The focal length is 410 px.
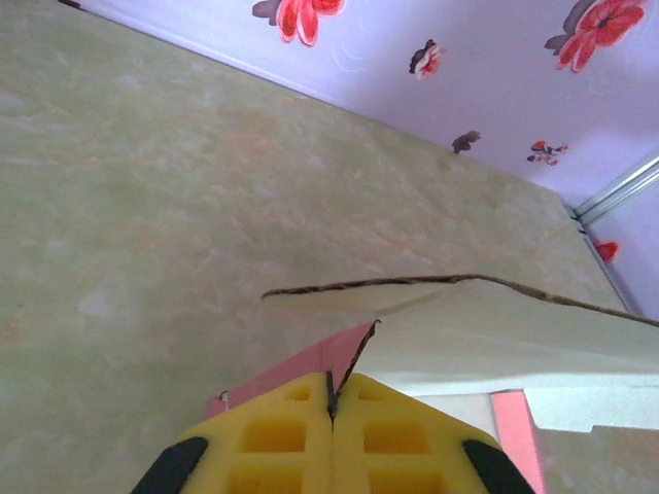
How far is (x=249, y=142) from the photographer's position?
0.385 m

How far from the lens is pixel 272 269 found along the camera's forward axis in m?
0.311

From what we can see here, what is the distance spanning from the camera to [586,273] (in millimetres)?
563

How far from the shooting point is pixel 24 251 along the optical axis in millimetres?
234

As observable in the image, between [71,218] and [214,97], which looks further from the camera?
[214,97]

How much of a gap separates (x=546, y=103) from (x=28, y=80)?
57.2 cm

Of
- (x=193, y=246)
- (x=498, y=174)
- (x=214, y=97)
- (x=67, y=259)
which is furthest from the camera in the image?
(x=498, y=174)

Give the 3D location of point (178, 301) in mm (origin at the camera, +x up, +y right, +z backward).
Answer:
(-35, -98, -261)

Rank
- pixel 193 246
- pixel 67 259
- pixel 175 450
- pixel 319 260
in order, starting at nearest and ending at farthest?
1. pixel 175 450
2. pixel 67 259
3. pixel 193 246
4. pixel 319 260

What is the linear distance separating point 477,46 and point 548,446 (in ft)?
1.371

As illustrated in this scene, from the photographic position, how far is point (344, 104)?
504mm

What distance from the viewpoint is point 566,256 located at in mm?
563

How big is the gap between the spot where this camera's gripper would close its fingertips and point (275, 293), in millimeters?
199

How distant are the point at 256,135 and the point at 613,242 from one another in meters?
0.635

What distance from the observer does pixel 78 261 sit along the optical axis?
0.246 meters

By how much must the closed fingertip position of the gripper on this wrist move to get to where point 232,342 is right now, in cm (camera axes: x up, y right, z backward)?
(-3.2, -6.4, -16.7)

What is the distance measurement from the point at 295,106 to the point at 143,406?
349 millimetres

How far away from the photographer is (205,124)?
1.218 feet

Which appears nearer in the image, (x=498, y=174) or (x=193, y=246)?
(x=193, y=246)

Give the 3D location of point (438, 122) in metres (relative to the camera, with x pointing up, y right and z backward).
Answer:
(0.167, 0.146, -0.543)

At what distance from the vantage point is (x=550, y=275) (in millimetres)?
510

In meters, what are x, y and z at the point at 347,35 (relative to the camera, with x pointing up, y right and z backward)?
(0.229, 0.019, -0.437)

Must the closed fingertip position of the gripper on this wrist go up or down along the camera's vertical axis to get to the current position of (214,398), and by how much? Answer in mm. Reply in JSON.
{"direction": "down", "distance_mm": 57}

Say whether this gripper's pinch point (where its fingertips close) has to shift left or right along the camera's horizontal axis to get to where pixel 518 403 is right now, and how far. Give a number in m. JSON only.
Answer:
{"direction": "right", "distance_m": 0.107}

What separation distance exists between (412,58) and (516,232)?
25.9 cm

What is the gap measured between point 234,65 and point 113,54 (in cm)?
12.4

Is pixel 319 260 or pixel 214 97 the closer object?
pixel 319 260
